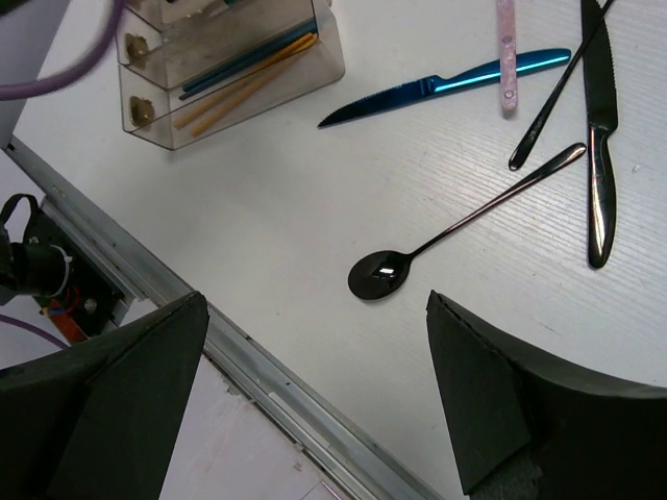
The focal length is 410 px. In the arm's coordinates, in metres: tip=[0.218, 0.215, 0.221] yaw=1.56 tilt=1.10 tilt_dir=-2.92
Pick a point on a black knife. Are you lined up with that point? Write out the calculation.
Black knife: pixel (599, 135)
Where the gripper would land if it went straight down: (429, 313)
Offset right in the picture ≈ 0.130 m
Offset up in the picture ≈ 0.127 m
Picture right, in the arm's axes = (cos(yaw), sin(yaw)) = (cos(1.56), sin(1.56)) = (0.011, 1.000)
Picture up, in the arm's axes = (-sin(yaw), cos(yaw)) = (-1.000, 0.011)
Move = offset right × picture right + offset up × picture up = 0.130 × (0.011, 1.000) + 0.127 × (-1.000, 0.011) = (-0.126, 0.131) m
Goal = tip + move = (0.218, 0.215) + (-0.126, 0.131) = (0.092, 0.346) m
Length of the move = √((-0.126)² + 0.131²) = 0.182 m
Lined up (within 0.02 m)? 0.182 ≥ 0.02, so no
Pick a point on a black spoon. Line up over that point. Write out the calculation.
Black spoon: pixel (459, 224)
Where the gripper would land if it went straight down: (429, 313)
Offset right in the picture ≈ 0.027 m
Offset up in the picture ≈ 0.071 m
Picture right, in the arm's axes = (cos(yaw), sin(yaw)) = (cos(1.56), sin(1.56)) = (0.011, 1.000)
Picture up, in the arm's axes = (-sin(yaw), cos(yaw)) = (-1.000, 0.011)
Move = offset right × picture right + offset up × picture up = 0.027 × (0.011, 1.000) + 0.071 × (-1.000, 0.011) = (-0.071, 0.028) m
Goal = tip + move = (0.218, 0.215) + (-0.071, 0.028) = (0.147, 0.243) m
Length of the move = √((-0.071)² + 0.028²) = 0.076 m
Lined up before moving (within 0.02 m)? 0.076 ≥ 0.02, so no
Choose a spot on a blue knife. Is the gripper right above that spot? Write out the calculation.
Blue knife: pixel (449, 85)
Where the gripper would land if it went straight down: (429, 313)
Offset right in the picture ≈ 0.025 m
Offset up in the picture ≈ 0.191 m
Picture right, in the arm's axes = (cos(yaw), sin(yaw)) = (cos(1.56), sin(1.56)) = (0.011, 1.000)
Picture up, in the arm's axes = (-sin(yaw), cos(yaw)) = (-1.000, 0.011)
Move = offset right × picture right + offset up × picture up = 0.025 × (0.011, 1.000) + 0.191 × (-1.000, 0.011) = (-0.191, 0.027) m
Goal = tip + move = (0.218, 0.215) + (-0.191, 0.027) = (0.027, 0.242) m
Length of the move = √((-0.191)² + 0.027²) = 0.193 m
Lined up (within 0.02 m)? 0.193 ≥ 0.02, so no
